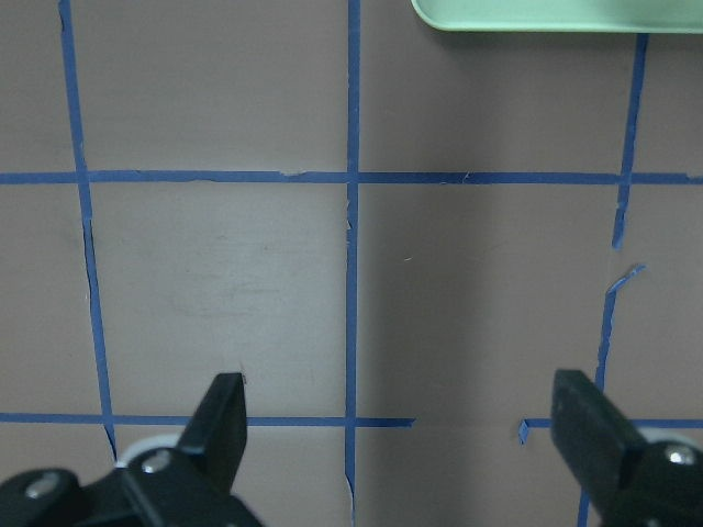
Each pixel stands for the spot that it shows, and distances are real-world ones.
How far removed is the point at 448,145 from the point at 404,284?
128mm

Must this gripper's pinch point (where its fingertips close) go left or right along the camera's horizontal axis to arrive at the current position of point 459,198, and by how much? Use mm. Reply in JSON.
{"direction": "right", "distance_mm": 75}

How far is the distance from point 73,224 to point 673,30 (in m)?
0.529

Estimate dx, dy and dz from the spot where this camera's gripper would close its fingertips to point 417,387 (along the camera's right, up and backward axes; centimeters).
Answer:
(4.3, -8.0, -32.7)

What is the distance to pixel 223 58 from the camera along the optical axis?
1.387ft

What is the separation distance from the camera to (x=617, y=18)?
41.4cm

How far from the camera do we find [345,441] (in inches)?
19.66

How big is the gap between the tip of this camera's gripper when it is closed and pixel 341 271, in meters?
0.305

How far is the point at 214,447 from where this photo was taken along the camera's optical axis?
115 mm

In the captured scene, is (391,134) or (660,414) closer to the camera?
(391,134)

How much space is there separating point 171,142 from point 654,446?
0.424 m

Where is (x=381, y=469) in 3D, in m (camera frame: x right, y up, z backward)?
(0.021, -0.205, -0.506)

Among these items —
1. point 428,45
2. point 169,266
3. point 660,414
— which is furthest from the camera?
point 660,414

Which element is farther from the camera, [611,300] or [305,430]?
[305,430]

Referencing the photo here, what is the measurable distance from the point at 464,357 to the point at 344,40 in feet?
0.978

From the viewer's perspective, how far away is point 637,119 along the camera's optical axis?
1.416 feet

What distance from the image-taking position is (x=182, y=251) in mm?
458

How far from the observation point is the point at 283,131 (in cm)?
43.6

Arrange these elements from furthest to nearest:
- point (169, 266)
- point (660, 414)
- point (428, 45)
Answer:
point (660, 414) > point (169, 266) > point (428, 45)

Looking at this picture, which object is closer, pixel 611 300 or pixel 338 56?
pixel 338 56

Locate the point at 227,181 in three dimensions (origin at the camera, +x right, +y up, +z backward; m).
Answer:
(-0.115, 0.069, -0.445)

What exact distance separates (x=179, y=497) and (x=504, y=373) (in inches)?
17.14

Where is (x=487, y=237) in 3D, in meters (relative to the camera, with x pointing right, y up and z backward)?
(0.112, 0.021, -0.455)

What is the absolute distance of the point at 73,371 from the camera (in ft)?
1.591

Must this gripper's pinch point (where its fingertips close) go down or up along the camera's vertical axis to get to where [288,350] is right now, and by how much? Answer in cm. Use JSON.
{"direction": "down", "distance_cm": 4.5}

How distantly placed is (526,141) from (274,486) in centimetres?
40.5

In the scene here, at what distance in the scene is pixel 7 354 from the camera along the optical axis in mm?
482
